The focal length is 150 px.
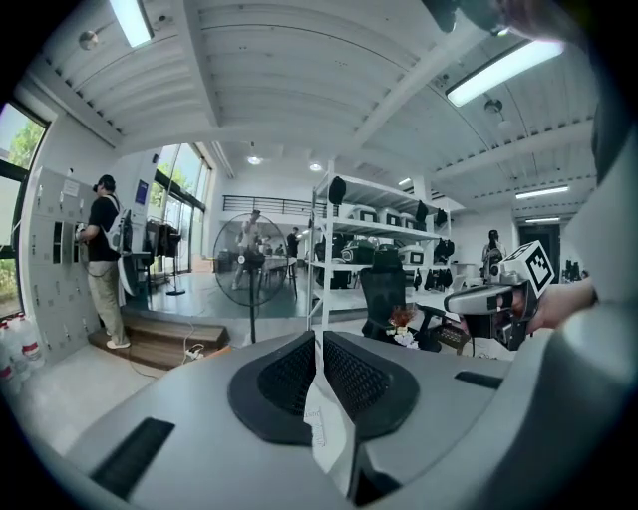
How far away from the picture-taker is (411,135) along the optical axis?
1.681 meters

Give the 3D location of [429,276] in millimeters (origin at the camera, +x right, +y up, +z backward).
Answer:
(1412, -249, -1653)

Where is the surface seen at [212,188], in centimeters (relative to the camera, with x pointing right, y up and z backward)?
(-460.1, 299.5, -548.3)

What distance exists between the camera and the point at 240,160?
6211 millimetres

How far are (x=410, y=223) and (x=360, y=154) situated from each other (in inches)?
50.96

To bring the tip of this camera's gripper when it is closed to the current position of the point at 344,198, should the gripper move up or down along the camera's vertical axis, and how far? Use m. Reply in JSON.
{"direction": "up", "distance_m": 0.825}

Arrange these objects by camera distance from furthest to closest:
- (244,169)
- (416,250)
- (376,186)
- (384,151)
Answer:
(244,169) > (384,151) > (416,250) > (376,186)

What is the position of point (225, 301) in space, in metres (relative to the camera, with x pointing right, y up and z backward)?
(-1.561, -0.755, -2.268)

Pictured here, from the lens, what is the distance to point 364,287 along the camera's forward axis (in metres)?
1.301

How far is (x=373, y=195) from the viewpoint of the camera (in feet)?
5.543

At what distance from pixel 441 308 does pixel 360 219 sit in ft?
4.095

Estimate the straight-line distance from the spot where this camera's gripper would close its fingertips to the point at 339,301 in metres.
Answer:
1.470

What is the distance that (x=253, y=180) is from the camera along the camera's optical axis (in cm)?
706.1

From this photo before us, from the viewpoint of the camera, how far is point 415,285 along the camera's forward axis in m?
1.605

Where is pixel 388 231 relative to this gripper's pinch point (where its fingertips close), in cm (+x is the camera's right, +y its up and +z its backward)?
(79.5, 34.4, -150.6)

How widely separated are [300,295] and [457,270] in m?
5.059

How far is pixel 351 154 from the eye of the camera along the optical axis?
79.73 inches

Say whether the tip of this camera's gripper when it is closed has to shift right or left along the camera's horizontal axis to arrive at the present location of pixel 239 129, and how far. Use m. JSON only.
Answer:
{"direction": "left", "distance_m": 1.021}

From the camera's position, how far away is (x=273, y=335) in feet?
5.903

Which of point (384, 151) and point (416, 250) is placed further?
point (384, 151)

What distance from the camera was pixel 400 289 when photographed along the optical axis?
1.349 meters

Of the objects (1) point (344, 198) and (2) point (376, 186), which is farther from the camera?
(1) point (344, 198)

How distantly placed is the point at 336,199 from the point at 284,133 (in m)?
1.303

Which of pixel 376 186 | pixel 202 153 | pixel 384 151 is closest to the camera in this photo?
pixel 376 186

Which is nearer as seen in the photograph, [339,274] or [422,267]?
[422,267]

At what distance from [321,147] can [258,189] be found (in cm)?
641.4

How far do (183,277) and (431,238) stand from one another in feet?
19.920
